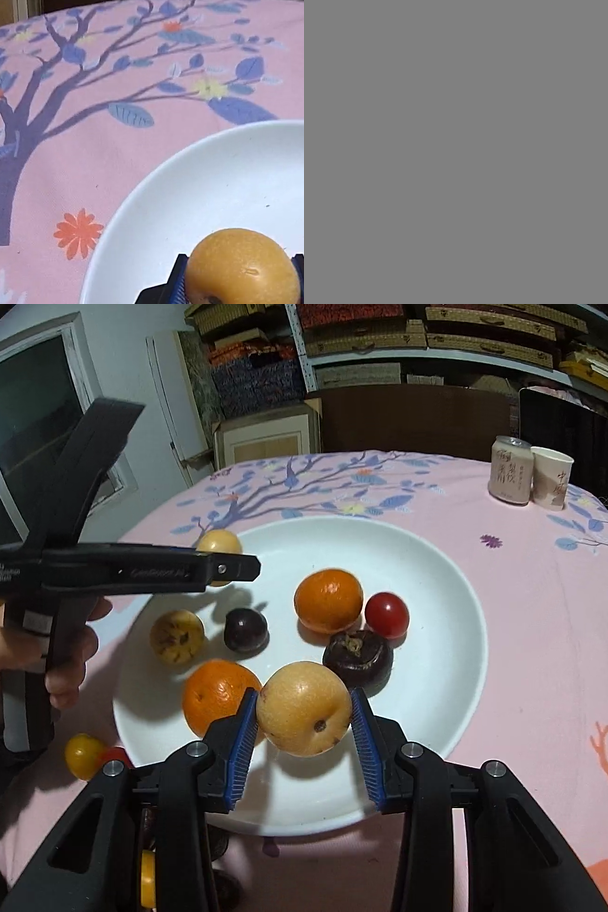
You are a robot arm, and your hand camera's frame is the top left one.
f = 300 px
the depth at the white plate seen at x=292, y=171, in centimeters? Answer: The camera is 18.0 centimeters from the white plate seen at x=292, y=171.
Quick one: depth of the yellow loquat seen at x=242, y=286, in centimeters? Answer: Looks like 7.8 centimeters.
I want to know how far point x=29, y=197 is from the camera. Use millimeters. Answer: I'd say 202 millimeters.
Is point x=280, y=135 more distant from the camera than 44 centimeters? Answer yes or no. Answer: no
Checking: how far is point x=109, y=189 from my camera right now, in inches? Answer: I'd estimate 7.9 inches.
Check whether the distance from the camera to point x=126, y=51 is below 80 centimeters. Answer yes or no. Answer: yes
